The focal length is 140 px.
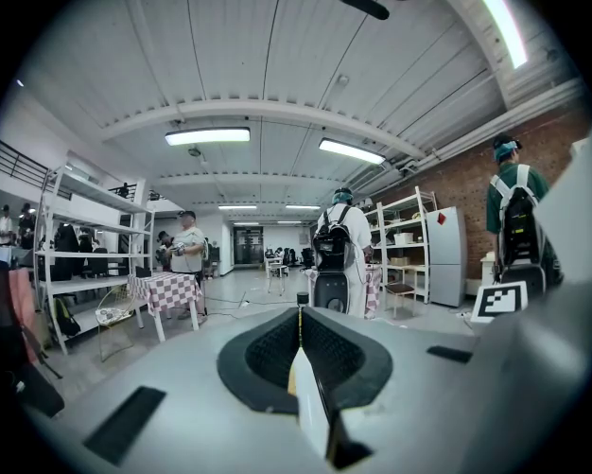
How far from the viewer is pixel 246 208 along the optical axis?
4.93 metres

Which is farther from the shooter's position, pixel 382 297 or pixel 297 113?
pixel 382 297

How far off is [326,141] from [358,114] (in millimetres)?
667

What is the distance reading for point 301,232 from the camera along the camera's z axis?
5.40 meters

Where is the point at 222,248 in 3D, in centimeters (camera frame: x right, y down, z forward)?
(-279.4, 43.7, 510.6)

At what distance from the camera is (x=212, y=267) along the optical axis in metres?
4.93

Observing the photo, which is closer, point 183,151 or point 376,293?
point 376,293

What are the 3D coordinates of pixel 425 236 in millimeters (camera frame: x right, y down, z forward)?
(2152, -11, 1899)

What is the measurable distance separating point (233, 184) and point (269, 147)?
1.75 meters

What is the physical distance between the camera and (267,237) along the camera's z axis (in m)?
5.17

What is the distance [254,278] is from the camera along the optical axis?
479.5 cm

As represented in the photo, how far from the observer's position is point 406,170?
251.9 centimetres

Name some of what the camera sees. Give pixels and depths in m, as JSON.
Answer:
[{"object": "checked cloth", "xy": [169, 290], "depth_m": 1.240}]

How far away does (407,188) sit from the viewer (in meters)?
2.73

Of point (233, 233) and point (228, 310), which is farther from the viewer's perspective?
point (233, 233)

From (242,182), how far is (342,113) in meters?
2.69

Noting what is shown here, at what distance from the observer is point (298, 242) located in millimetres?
5350

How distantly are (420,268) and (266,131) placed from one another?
3441 millimetres
